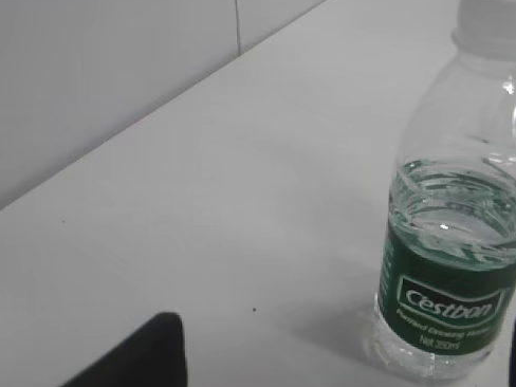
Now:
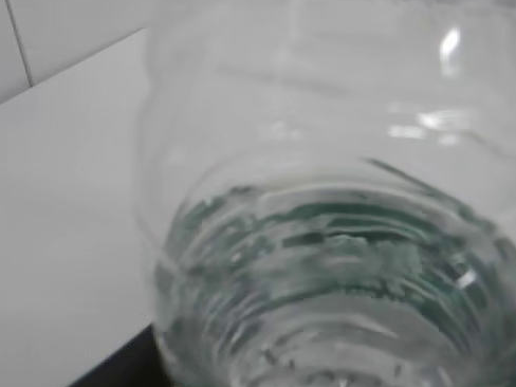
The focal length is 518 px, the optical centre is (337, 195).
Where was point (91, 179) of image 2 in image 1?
[287, 130]
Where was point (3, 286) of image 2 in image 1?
[247, 189]
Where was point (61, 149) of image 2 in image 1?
[266, 106]
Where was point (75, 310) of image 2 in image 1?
[289, 209]
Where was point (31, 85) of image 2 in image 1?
[237, 52]
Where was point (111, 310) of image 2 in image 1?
[309, 212]
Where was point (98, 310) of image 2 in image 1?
[302, 211]
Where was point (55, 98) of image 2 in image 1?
[256, 66]
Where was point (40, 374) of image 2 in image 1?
[275, 239]
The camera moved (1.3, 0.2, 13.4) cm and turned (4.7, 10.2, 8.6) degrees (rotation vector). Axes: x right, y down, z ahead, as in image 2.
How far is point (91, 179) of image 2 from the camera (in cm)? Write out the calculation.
Same point in image 1: (287, 130)
Lens distortion: small
Without the rotation = (287, 130) rotated by (-4.7, -10.2, -8.6) degrees = (186, 187)
Parallax in x = 186 - 91 = 95 px
Pixels from centre = 186 - 337 = -151 px
Depth = (focal length * move right - pixels from centre * move ahead) / parallax = (518 * 1.3 - (-151) * 13.4) / 95 = (673.4 - (-2023.4)) / 95 = 2696.8 / 95 = 28.4 cm
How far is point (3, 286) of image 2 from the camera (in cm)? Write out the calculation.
Same point in image 1: (247, 189)
Lens distortion: small
Without the rotation = (247, 189) rotated by (-4.7, -10.2, -8.6) degrees = (151, 254)
Parallax in x = 151 - 3 = 148 px
Pixels from centre = 151 - 337 = -186 px
Depth = (focal length * move right - pixels from centre * move ahead) / parallax = (518 * 1.3 - (-186) * 13.4) / 148 = (673.4 - (-2492.4)) / 148 = 3165.8 / 148 = 21.4 cm
